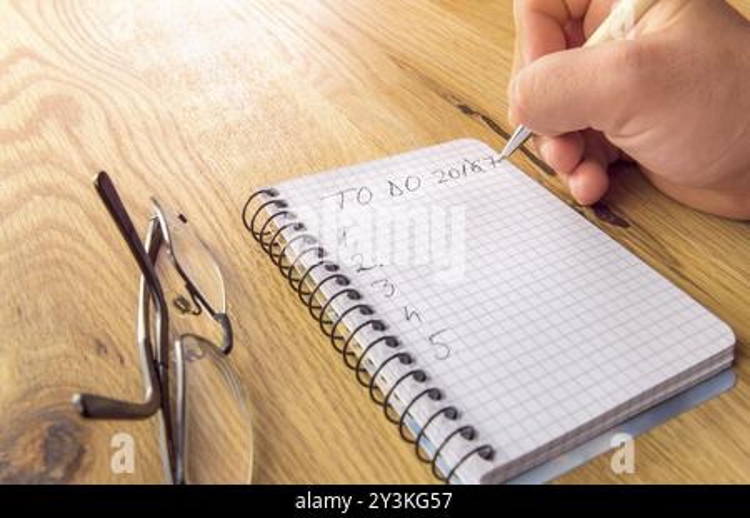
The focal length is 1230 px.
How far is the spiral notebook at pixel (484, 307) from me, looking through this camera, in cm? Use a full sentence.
The spiral notebook at pixel (484, 307) appears at a camera distance of 38.7 cm.

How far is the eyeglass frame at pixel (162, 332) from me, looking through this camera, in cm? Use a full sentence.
The eyeglass frame at pixel (162, 332) appears at a camera distance of 37.7 cm.

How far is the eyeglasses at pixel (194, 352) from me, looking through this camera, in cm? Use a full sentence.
The eyeglasses at pixel (194, 352) appears at a camera distance of 36.3 cm.

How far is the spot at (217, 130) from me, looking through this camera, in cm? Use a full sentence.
The spot at (217, 130) appears at a camera distance of 49.4 cm.

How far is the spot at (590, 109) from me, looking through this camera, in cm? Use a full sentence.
The spot at (590, 109) appears at a camera distance of 41.6 cm.

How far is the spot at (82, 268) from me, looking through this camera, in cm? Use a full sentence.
The spot at (82, 268) appears at a camera distance of 41.7 cm.

